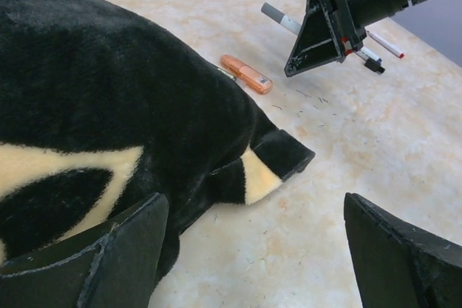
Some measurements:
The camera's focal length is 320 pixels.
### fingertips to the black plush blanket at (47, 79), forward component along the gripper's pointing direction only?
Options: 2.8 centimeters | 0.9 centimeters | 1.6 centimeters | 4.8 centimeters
2.8 centimeters

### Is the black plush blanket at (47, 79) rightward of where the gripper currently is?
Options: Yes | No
No

